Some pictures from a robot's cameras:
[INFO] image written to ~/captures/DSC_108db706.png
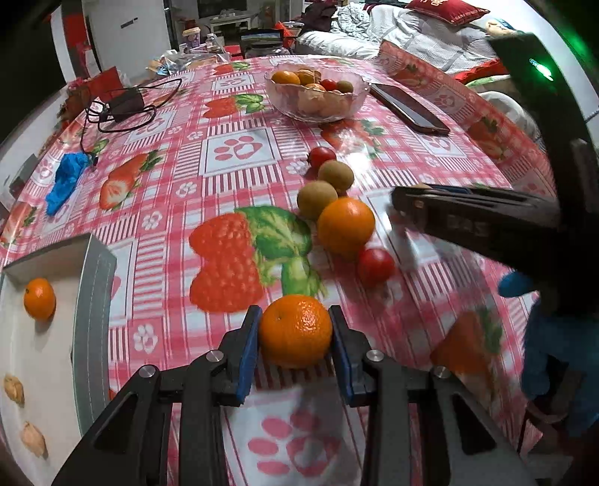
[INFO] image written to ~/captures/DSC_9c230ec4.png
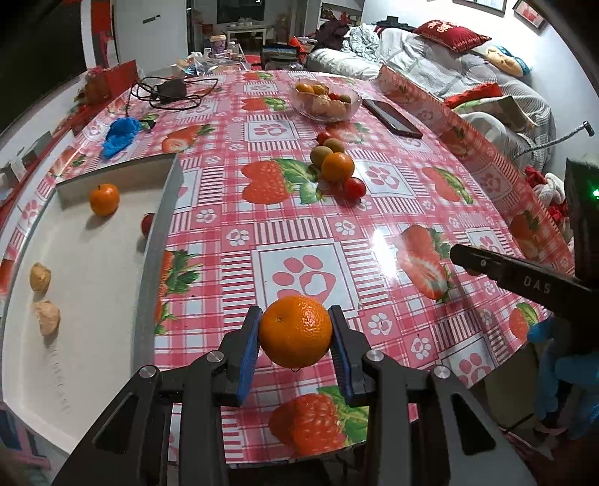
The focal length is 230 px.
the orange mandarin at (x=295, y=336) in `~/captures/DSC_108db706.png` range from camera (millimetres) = 87
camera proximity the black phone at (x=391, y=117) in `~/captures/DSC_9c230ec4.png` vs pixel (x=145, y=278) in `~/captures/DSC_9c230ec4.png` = pixel (x=145, y=278) in `~/captures/DSC_9c230ec4.png`
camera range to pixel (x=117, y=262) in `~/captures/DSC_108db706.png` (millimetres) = 139
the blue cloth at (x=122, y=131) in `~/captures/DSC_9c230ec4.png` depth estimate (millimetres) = 272
